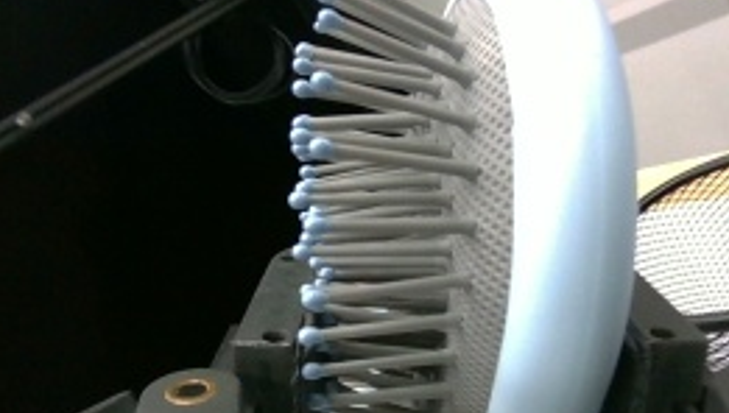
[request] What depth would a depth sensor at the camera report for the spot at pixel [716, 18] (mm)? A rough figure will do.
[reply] 1244 mm.
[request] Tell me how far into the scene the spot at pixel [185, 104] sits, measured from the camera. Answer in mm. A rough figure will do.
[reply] 1423 mm.
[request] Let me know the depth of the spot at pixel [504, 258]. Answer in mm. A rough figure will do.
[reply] 68 mm.
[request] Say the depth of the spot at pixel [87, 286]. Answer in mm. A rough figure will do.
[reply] 1256 mm.
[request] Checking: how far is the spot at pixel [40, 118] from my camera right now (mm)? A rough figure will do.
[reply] 1176 mm.
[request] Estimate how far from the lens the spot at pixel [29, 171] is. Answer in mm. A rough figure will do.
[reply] 1200 mm.
